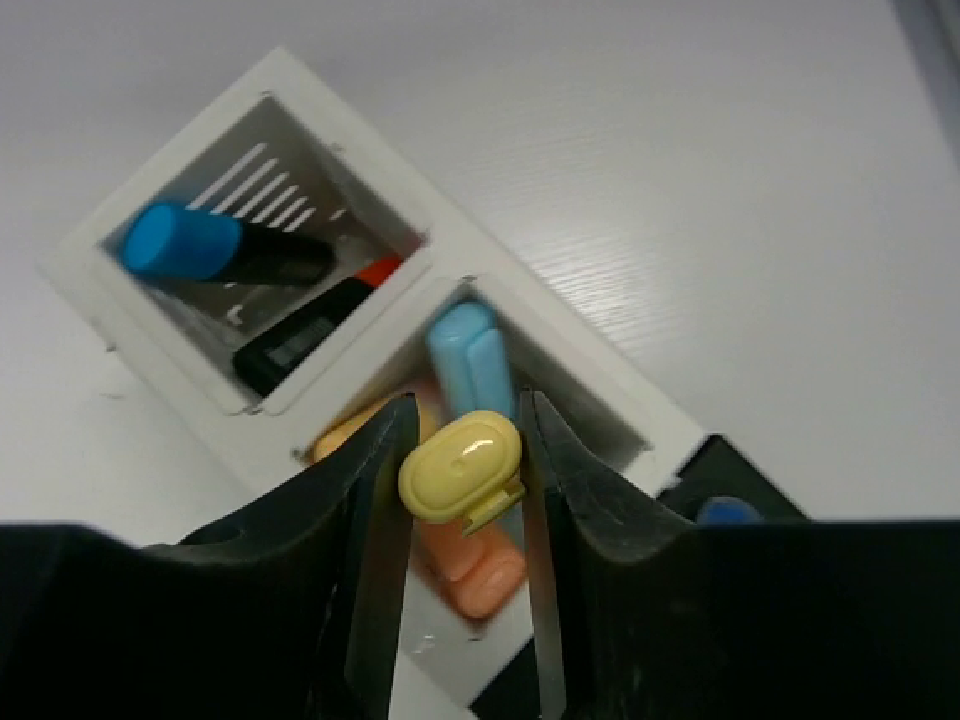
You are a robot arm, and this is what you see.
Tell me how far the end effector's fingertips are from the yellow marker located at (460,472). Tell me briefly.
Approximately 3.2 cm.
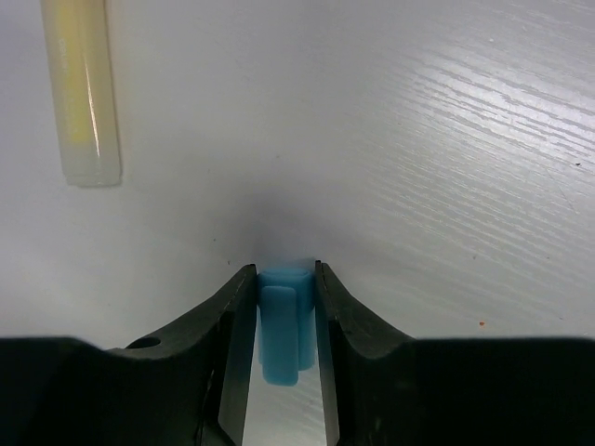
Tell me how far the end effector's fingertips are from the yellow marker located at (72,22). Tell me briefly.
Approximately 12.8 cm.
